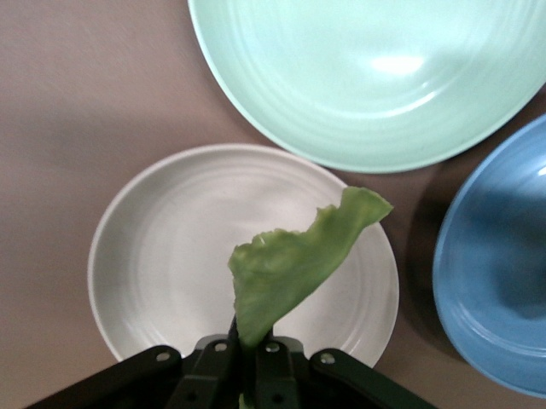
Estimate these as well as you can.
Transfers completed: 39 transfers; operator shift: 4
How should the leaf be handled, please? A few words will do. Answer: Gently, to avoid tearing it.
Order pixel (x=37, y=364) and the mint green plate near (x=367, y=77) by distance to the camera: which is closest? Answer: The mint green plate near (x=367, y=77)
Could you estimate how far the lettuce near (x=295, y=264) is from the camera? Roughly is fine. Don't use digits. Answer: One hundred thirty-two millimetres
Can you tell how far pixel (x=286, y=164) is from the camera? Roughly is fine. Don't use digits. Answer: One hundred ninety-three millimetres
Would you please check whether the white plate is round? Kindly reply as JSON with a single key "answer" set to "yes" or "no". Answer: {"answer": "yes"}
I'd like the distance from the camera to the beige plate near (x=144, y=256). Roughly is fine. Don't use digits. Answer: Two hundred twenty-five millimetres
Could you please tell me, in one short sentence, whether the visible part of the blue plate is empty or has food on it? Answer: The visible part of the blue plate is empty.
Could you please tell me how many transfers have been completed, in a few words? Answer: 39 transfers
